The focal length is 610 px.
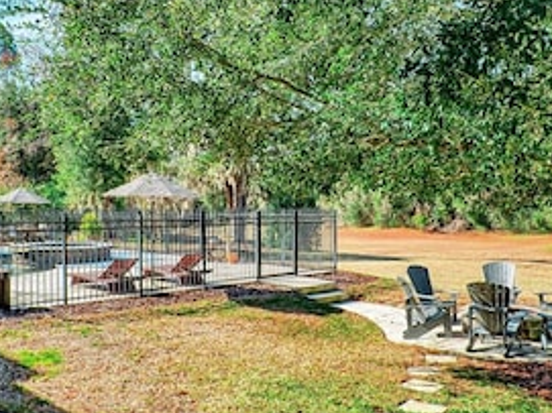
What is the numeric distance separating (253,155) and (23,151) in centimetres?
2846

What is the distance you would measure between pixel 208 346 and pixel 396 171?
162 inches

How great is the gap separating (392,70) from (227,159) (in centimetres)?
298

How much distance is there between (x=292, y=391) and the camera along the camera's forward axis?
6.37 metres

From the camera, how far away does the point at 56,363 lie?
24.4ft

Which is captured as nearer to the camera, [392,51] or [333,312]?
[392,51]

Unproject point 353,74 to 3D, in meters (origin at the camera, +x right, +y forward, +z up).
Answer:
(0.74, 5.80, 1.25)

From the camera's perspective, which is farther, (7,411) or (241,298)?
(241,298)

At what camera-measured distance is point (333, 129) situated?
560cm

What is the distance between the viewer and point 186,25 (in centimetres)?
675

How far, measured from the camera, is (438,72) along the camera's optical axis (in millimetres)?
3050

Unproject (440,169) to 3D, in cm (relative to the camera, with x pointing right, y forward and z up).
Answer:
(148, 547, 33)

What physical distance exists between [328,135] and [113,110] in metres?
5.05

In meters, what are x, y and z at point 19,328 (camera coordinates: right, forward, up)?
(-3.91, 9.30, -1.87)

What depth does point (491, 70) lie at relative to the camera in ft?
11.4

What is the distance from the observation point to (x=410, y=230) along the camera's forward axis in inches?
1448

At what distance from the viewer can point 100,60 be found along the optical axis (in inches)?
283

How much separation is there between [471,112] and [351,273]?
12743 mm

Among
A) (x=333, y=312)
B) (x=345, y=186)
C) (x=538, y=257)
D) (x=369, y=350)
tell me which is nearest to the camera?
(x=345, y=186)

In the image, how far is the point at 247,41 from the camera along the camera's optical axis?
6350 mm

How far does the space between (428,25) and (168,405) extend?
4445 mm

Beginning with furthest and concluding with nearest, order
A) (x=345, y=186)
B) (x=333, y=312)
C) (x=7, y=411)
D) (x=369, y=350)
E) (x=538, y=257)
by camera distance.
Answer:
1. (x=538, y=257)
2. (x=333, y=312)
3. (x=369, y=350)
4. (x=345, y=186)
5. (x=7, y=411)

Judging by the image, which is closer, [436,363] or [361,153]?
[361,153]
